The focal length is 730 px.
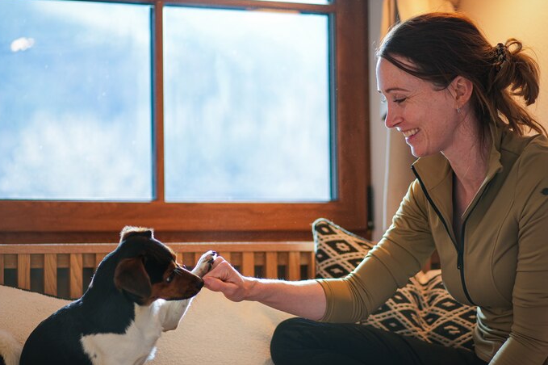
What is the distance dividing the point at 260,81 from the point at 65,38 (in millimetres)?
669

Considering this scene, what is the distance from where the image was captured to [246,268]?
2194mm

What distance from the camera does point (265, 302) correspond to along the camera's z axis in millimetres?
1640

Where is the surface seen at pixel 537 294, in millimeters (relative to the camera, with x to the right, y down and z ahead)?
(493, 210, 1372)

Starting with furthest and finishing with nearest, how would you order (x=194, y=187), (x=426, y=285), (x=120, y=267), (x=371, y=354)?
(x=194, y=187), (x=426, y=285), (x=371, y=354), (x=120, y=267)

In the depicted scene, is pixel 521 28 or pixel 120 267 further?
pixel 521 28

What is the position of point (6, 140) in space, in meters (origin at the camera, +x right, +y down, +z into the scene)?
(-0.85, -0.13, 2.31)

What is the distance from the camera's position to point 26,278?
2029 mm

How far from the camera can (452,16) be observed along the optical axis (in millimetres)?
1552

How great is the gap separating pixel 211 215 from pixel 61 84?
0.64m

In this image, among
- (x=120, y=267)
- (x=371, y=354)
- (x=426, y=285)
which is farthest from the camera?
(x=426, y=285)

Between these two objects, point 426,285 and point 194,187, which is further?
point 194,187

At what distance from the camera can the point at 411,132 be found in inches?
62.3

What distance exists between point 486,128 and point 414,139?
153 mm

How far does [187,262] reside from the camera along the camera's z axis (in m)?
2.15

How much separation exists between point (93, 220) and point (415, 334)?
3.47 ft

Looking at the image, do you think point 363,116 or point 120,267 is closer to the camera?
point 120,267

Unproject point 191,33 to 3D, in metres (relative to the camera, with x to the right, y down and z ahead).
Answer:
(-0.28, -0.51, 2.49)

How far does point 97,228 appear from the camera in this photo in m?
2.30

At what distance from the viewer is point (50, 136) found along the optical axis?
2.35 m

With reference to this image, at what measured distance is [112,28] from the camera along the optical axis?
242cm

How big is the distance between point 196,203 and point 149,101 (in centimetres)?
38

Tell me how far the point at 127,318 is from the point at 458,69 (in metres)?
0.85
